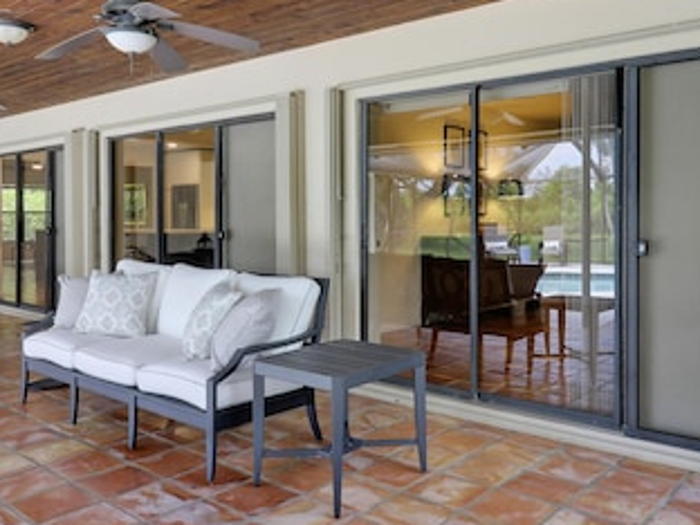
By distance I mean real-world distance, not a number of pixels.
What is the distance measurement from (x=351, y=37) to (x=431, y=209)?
135 cm

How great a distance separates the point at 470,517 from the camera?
9.49ft

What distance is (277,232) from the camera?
524cm

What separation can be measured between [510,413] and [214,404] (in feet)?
6.01

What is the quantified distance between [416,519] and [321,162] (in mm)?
2768

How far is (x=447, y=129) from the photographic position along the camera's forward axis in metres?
4.60

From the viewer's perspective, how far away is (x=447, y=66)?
4.21 metres

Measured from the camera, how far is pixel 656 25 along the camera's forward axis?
342 centimetres

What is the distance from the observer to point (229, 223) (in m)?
5.93

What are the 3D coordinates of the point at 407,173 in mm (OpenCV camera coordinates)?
(401, -644, 4858)

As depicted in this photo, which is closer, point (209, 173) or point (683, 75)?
point (683, 75)

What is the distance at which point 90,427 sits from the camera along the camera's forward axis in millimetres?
3945

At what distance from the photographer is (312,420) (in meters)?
3.89

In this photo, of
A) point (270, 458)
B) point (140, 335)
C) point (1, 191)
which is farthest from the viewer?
point (1, 191)

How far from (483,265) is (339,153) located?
1.29 meters

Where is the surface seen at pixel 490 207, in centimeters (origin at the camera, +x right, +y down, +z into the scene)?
(92, -37, 451)

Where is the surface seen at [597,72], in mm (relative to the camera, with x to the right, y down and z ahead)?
(1345, -1041, 3715)

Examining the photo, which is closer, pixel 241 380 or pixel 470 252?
pixel 241 380

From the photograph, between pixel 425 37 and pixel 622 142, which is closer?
pixel 622 142

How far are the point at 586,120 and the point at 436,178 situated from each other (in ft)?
3.95

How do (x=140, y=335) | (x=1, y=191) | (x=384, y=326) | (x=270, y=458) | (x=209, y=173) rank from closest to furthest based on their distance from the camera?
(x=270, y=458), (x=140, y=335), (x=384, y=326), (x=209, y=173), (x=1, y=191)

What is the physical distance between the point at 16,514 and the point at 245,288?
5.57 feet

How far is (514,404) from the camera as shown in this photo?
4.13m
